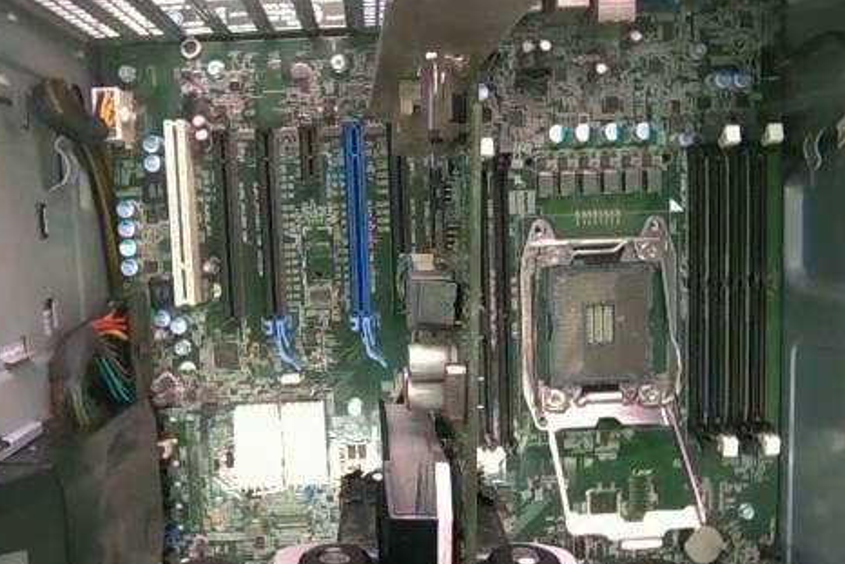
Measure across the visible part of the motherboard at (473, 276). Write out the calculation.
True size ≈ 31.7 cm
Edge pixels: (126, 276), (778, 276)
Apparent size = 778 − 126 = 652 px
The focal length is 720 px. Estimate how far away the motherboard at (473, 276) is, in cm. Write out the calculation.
Distance from the camera = focal length × true size ÷ apparent size = 720 × 31.7 ÷ 652 = 35.0 cm
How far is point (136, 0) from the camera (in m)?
0.276
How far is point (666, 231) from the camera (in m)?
0.344
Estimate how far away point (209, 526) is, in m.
0.353
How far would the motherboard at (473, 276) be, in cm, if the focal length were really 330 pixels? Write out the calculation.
Distance from the camera = focal length × true size ÷ apparent size = 330 × 31.7 ÷ 652 = 16.0 cm
